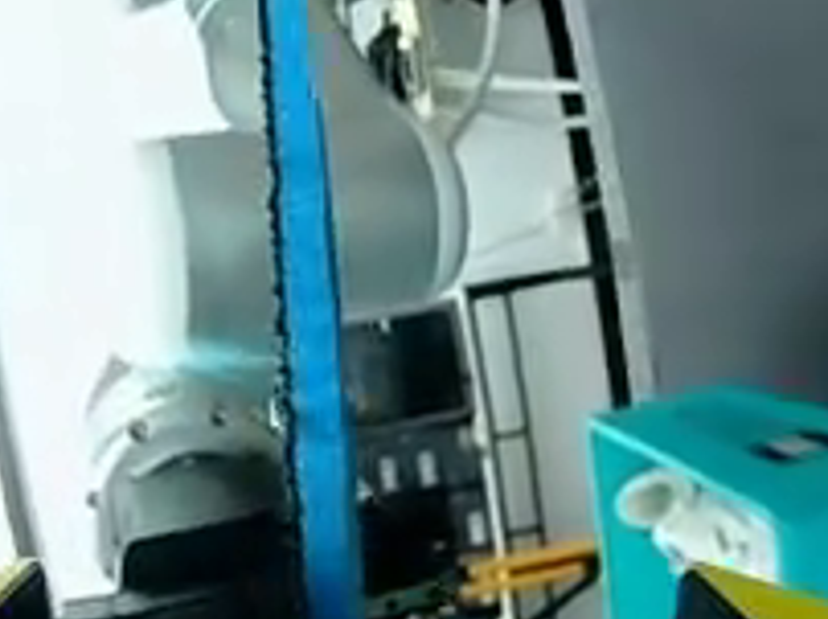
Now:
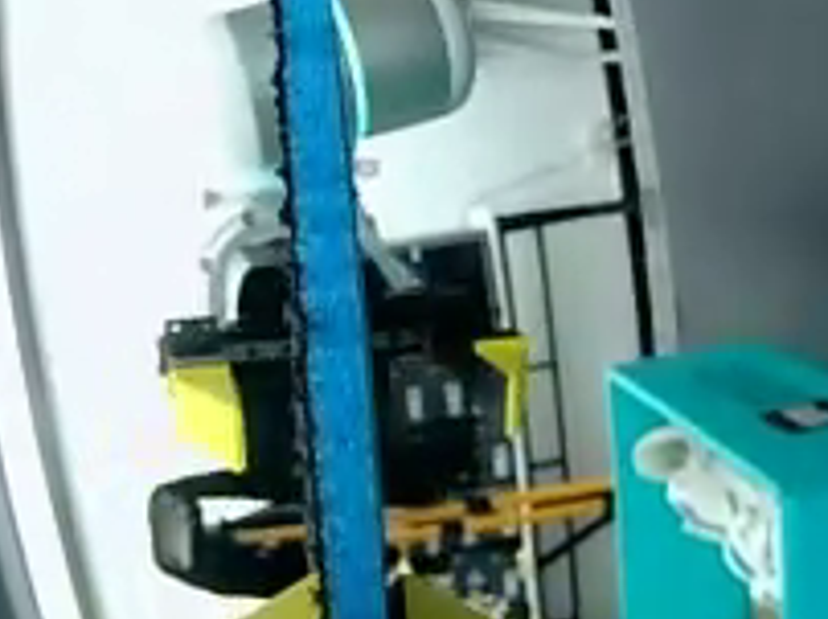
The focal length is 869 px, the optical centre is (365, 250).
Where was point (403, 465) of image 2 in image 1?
[378, 534]
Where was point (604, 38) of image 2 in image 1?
[568, 103]
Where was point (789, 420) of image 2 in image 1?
[776, 451]
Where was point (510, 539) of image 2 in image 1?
[489, 607]
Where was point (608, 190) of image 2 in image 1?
[576, 256]
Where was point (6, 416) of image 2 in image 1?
out of view
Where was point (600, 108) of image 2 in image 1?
[565, 175]
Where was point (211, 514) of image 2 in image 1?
hidden
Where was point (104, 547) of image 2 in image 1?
out of view
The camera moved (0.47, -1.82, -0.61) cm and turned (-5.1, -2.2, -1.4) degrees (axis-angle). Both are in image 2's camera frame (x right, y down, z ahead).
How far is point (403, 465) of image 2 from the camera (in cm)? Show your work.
Same point in image 1: (378, 534)
Lens distortion: too large to triangulate
Depth ≈ 249.9 cm
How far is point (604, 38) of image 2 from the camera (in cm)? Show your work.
Same point in image 1: (568, 103)
Lens distortion: too large to triangulate
Depth ≈ 319.1 cm
